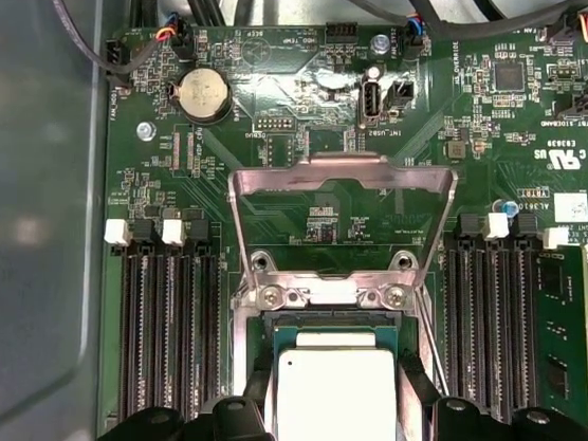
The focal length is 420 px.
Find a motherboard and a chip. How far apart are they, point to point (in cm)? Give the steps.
Motherboard: pixel (533, 117), depth ≈ 16.7 cm
Chip: pixel (510, 80), depth ≈ 16.7 cm
Gap in the image plane ≈ 1.8 cm
Depth gap = 16.7 − 16.7 = 0.0 cm
Straight-line distance = √(gap in the image plane² + depth gap²) = √(1.8² + 0.0²) = 1.8 cm
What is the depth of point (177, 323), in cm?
16.0
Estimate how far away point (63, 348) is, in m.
0.143
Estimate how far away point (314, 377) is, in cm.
14.6
